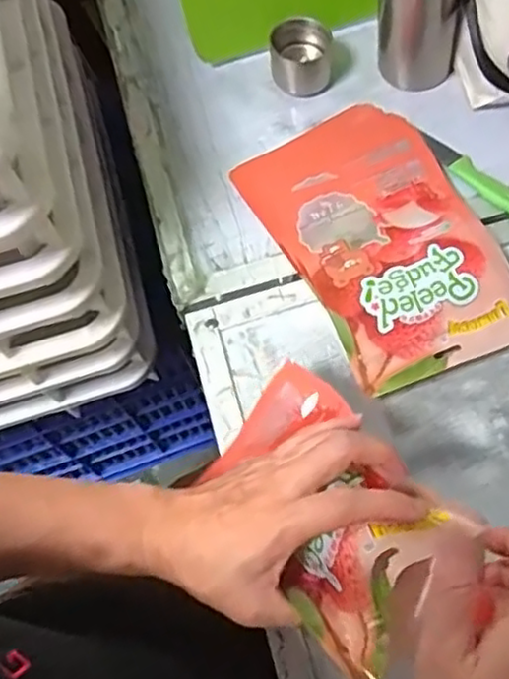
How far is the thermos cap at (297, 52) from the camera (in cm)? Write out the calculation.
Edges: (300, 16), (300, 97)
Real size ≈ 8.3 cm
Size in pixels = 97 - 16 = 81 px
Focal length ≈ 670 px
Depth = focal length * real size / size in pixels = 670 * 8.3 / 81 = 68.7 cm
